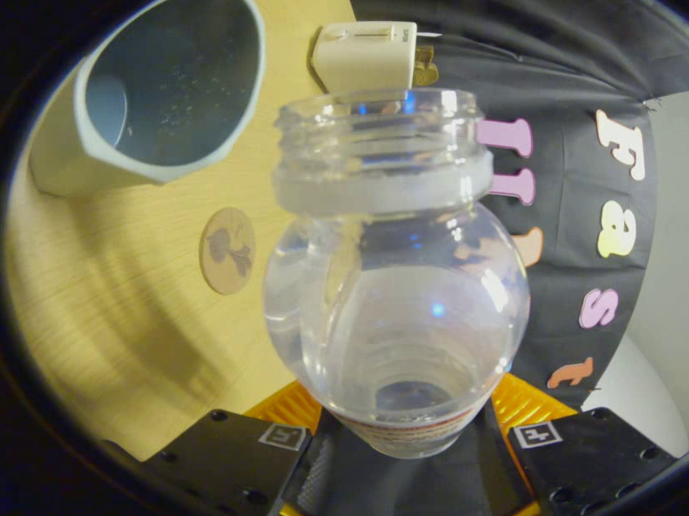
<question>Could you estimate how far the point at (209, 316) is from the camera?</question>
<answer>Approximately 8.7 inches.</answer>
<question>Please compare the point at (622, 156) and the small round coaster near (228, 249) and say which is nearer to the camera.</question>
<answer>The small round coaster near (228, 249).</answer>
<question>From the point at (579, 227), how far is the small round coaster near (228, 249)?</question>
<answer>Approximately 41.5 inches.</answer>
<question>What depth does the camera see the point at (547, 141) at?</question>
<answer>Approximately 26.4 inches.</answer>
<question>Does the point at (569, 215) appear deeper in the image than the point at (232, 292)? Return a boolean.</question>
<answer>True</answer>
